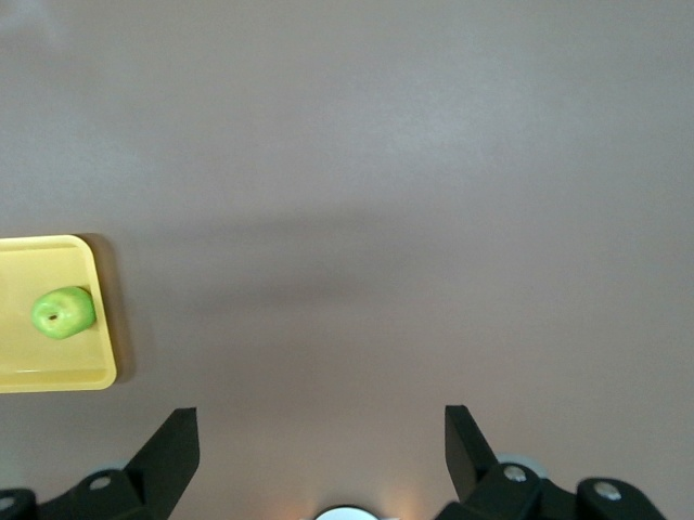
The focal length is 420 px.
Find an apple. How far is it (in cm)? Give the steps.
Location: (63, 313)
Opposite edges: (52, 290), (74, 335)
Size in the image = √((74 - 52)² + (335 - 290)²) = 50 px
Real size ≈ 7.5 cm
Distance = focal length · real size / size in the image = 420 · 7.5 / 50 = 63.0 cm
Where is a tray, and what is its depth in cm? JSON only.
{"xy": [102, 324], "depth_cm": 66.4}
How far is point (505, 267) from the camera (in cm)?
64.1
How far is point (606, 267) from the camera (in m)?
0.631
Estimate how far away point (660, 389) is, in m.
0.667
